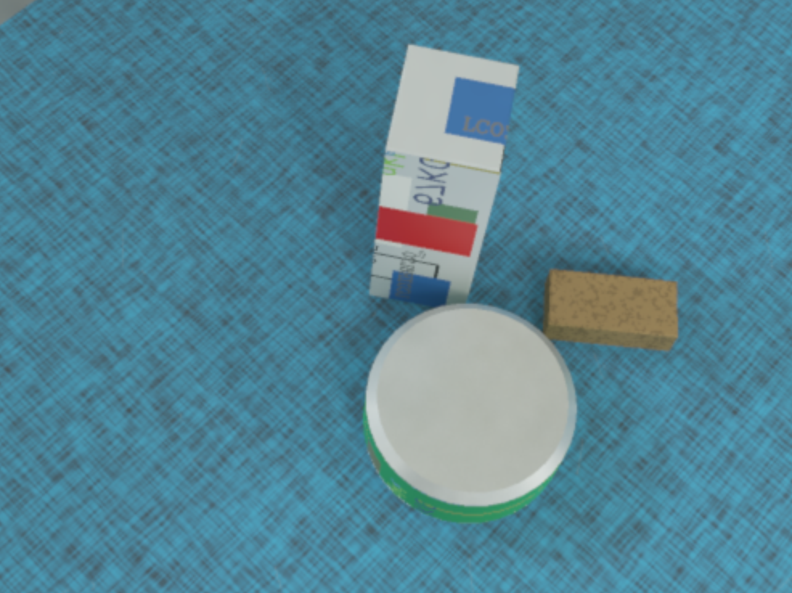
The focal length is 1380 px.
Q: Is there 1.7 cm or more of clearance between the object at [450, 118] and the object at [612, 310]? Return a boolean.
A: true
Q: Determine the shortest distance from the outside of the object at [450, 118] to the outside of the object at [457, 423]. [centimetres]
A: about 0.9 cm
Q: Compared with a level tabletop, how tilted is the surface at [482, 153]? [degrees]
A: about 0 deg
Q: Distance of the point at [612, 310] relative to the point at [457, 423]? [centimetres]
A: about 9.2 cm
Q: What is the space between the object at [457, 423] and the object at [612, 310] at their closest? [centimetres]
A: about 1.1 cm
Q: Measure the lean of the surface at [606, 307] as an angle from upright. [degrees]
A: about 90 deg
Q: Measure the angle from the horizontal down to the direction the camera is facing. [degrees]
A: about 66 deg
